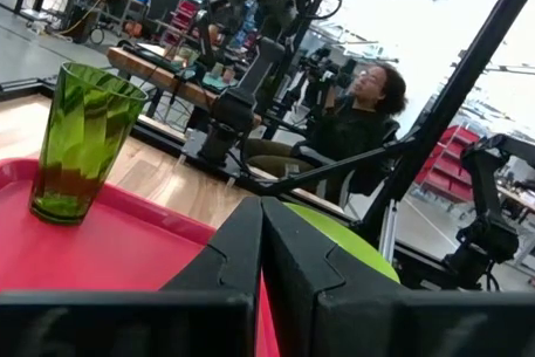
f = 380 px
Suppose two grippers wait at opposite side edges of the image. Which one, right or left, has the longer reach to the cup? Answer: Right.
Viewed in portrait after a clockwise quarter-turn, does the cup lie toward the bottom or top? Answer: Top.
